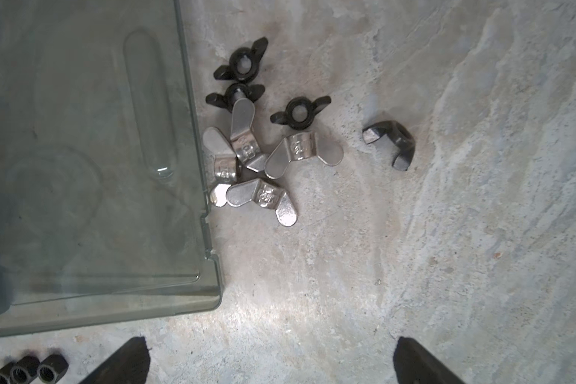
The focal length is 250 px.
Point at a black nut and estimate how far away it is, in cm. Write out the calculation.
Pixel: (52, 368)
Edge pixels: (41, 380), (63, 357)
Size in the image = √((63 − 41)² + (380 − 357)²) = 32 px
True size ≈ 2.9 cm
Distance = focal length × true size / size in the image = 250 × 2.9 / 32 = 22.7 cm
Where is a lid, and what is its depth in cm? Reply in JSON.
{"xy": [65, 208], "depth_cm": 21.5}
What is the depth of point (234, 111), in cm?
17.1
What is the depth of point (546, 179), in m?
0.170
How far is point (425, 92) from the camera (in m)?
0.169
